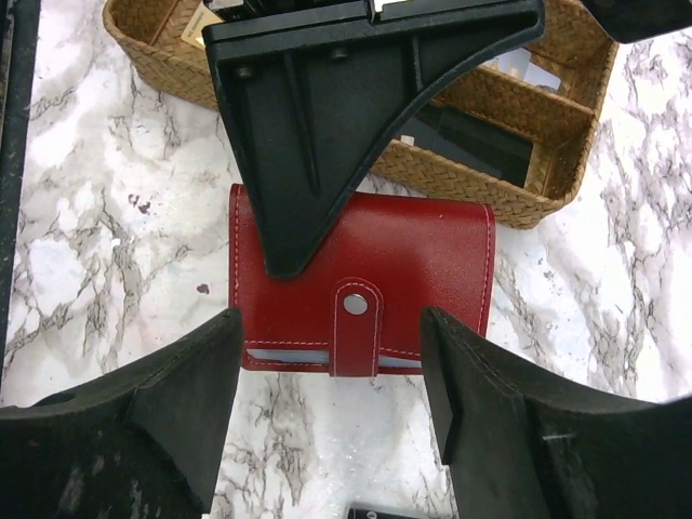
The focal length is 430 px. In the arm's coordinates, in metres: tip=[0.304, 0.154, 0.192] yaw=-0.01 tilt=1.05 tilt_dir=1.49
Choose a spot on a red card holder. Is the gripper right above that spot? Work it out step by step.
Red card holder: at (397, 254)
Where the gripper would land: (329, 321)
Gap right in the image ≈ 0.026 m
Gap up in the image ≈ 0.024 m
Image right, in the arm's axes = (cos(yaw), sin(yaw)) = (cos(-0.01), sin(-0.01)) = (1.000, -0.010)
Image up, in the arm's axes = (-sin(yaw), cos(yaw)) = (0.010, 1.000)
Move = gap right × image right + gap up × image up = 0.026 × (1.000, -0.010) + 0.024 × (0.010, 1.000) = (0.026, 0.024) m
Goal = tip + move = (0.304, 0.154) + (0.026, 0.024) = (0.330, 0.178) m
Length of the move = √(0.026² + 0.024²) = 0.035 m
Lined up (within 0.02 m)? 0.035 ≥ 0.02, so no
